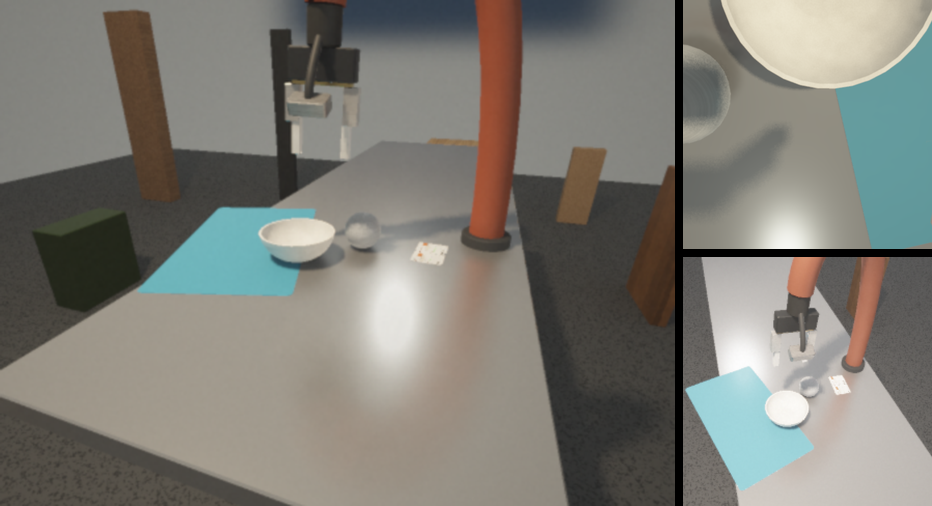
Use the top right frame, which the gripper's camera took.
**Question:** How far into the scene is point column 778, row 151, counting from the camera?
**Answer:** It's about 268 millimeters away.

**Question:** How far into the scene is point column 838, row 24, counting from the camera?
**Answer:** It's about 225 millimeters away.

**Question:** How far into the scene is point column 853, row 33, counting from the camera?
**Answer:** It's about 223 millimeters away.

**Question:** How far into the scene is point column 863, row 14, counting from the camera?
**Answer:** It's about 222 millimeters away.

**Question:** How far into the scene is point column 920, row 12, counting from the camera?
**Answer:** It's about 194 millimeters away.

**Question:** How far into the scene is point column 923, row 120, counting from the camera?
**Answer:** It's about 265 millimeters away.

